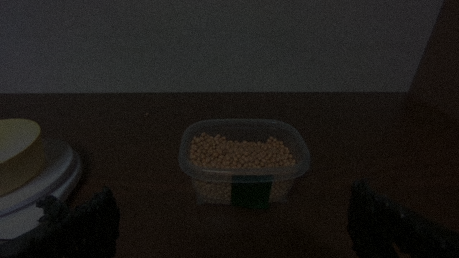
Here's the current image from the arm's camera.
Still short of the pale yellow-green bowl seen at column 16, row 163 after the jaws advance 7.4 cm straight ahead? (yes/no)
yes
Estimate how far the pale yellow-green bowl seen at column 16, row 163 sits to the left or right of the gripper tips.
left: 23.0 cm
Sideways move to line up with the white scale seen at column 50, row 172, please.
left: 22.7 cm
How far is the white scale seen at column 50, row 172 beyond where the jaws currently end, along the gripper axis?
17.0 cm
